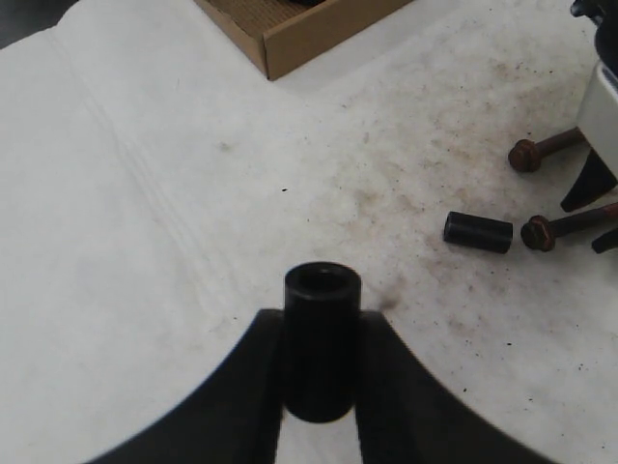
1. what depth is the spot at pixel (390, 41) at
357 millimeters
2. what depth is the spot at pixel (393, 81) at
338 millimeters
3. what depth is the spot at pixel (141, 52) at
367 millimeters
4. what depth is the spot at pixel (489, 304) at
256 millimeters
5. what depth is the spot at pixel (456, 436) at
67 millimeters
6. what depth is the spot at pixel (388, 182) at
297 millimeters
